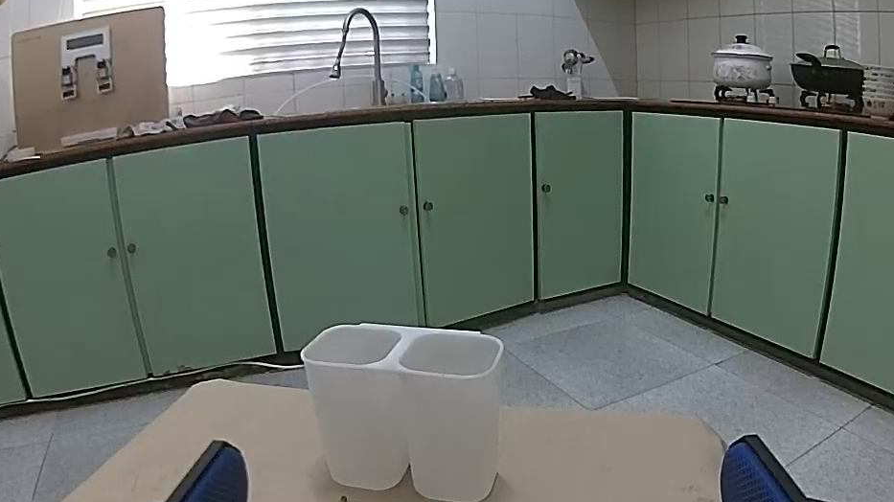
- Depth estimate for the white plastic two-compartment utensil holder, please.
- 0.4 m
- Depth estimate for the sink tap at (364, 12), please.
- 2.0 m
